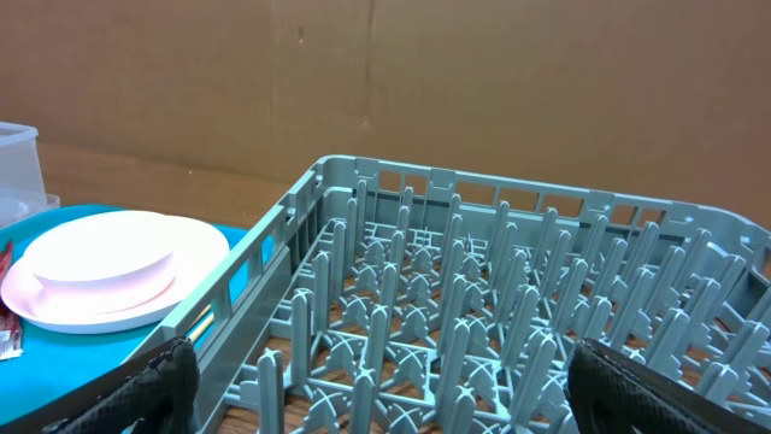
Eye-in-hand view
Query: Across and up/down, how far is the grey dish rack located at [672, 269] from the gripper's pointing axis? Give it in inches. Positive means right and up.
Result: (11.4, -5.5)
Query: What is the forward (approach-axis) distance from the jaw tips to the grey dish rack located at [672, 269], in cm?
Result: 26.1
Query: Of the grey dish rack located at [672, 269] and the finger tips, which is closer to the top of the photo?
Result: the grey dish rack located at [672, 269]
